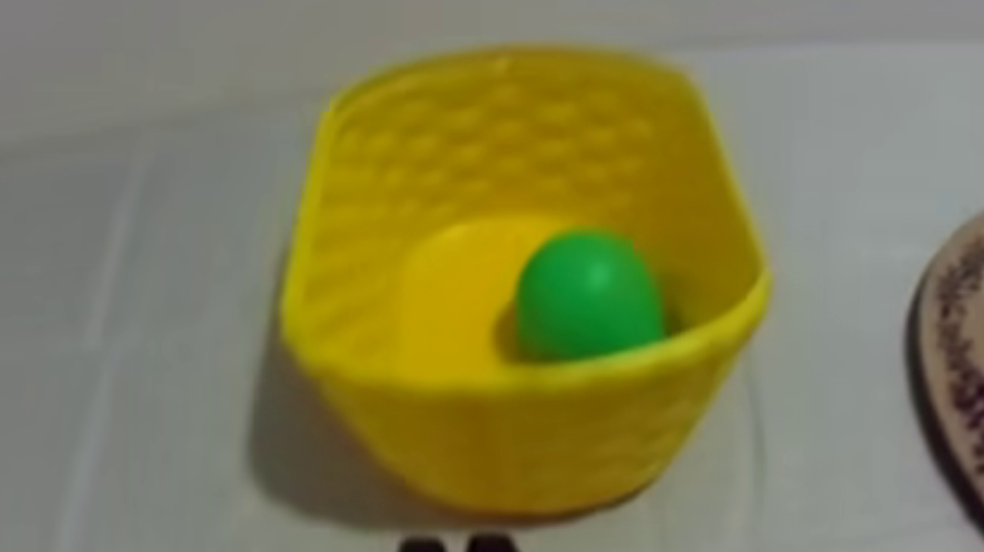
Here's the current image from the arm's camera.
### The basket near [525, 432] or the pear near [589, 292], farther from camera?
pear

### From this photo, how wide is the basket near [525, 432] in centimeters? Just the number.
19.2

